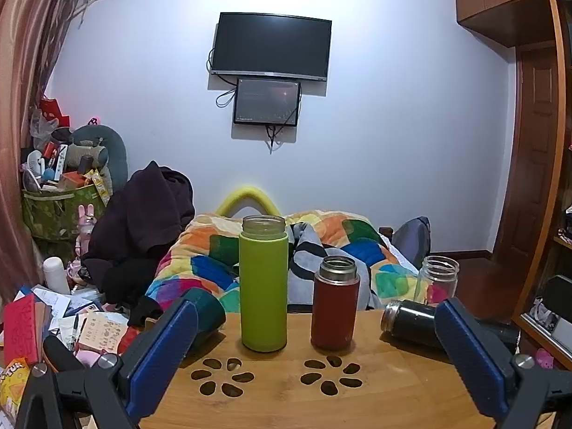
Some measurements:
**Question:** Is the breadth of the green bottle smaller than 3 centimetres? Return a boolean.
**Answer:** false

